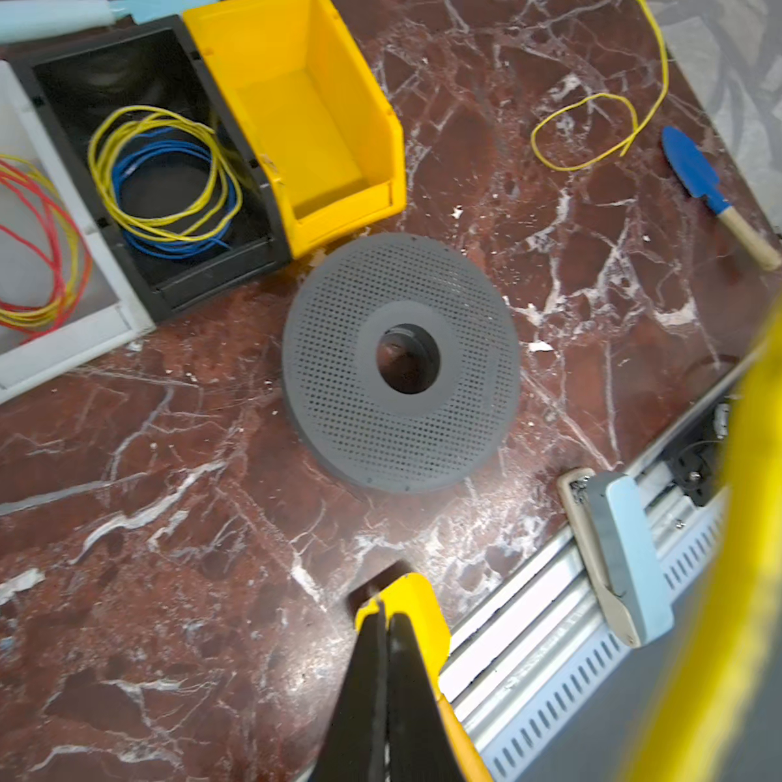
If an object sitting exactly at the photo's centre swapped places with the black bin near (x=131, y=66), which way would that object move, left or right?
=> left
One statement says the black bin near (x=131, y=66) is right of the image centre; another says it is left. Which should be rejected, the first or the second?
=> the first
